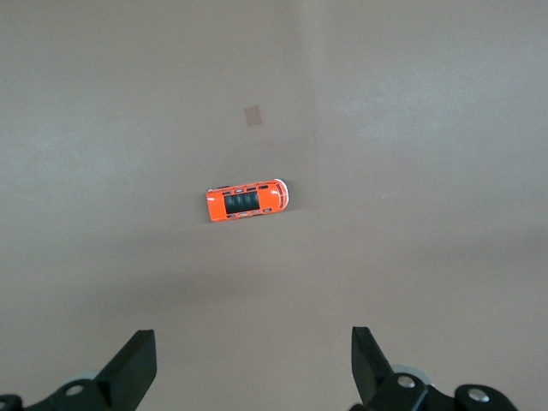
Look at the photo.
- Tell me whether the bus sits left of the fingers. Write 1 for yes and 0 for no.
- 1
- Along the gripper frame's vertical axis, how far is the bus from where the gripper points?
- up: 45 millimetres
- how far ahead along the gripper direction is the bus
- approx. 330 millimetres
